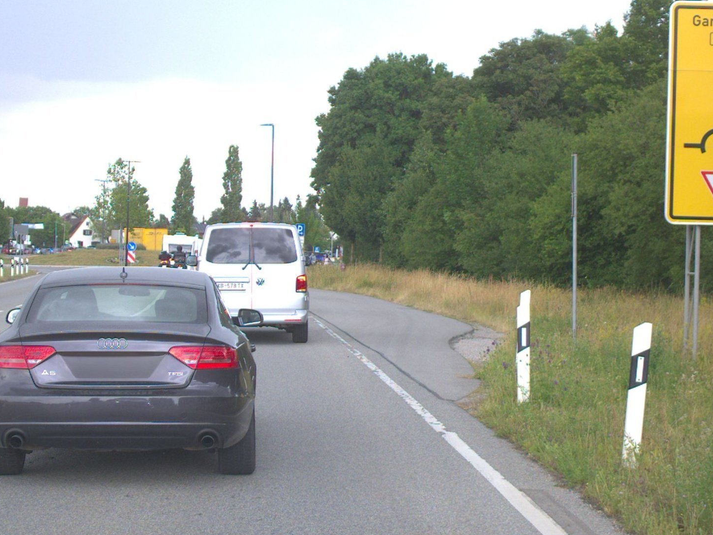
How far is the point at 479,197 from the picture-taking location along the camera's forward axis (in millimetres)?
66655

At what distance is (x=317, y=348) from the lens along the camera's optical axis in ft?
85.2

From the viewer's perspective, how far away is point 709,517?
9326mm

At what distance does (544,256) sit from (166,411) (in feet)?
156

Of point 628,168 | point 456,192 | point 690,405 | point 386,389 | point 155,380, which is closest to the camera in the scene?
point 155,380

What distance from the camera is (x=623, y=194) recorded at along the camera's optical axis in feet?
156

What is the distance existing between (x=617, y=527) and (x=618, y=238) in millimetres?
43457

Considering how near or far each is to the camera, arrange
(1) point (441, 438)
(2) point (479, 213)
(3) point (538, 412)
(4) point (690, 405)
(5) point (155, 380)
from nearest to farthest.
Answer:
(5) point (155, 380)
(1) point (441, 438)
(3) point (538, 412)
(4) point (690, 405)
(2) point (479, 213)

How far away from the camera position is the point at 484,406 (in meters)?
17.1

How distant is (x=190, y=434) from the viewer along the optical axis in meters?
10.3

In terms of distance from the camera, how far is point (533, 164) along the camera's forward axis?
57.7 meters

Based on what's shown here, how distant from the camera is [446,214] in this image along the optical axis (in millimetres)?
68065

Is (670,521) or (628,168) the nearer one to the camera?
(670,521)

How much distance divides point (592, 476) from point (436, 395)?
7.12m

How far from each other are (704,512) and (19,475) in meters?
4.40

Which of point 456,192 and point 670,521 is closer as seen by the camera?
point 670,521

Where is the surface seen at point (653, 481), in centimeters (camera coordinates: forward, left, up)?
(1137, -198, -142)

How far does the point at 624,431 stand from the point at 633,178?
34094mm

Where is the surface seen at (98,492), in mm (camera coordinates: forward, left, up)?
(10690, 1638, -1419)

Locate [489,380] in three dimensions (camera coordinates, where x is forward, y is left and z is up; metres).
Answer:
(20.59, -1.61, -1.36)

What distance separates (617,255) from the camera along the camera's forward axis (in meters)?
52.9

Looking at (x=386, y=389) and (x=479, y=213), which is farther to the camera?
(x=479, y=213)

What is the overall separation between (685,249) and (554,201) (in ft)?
33.3
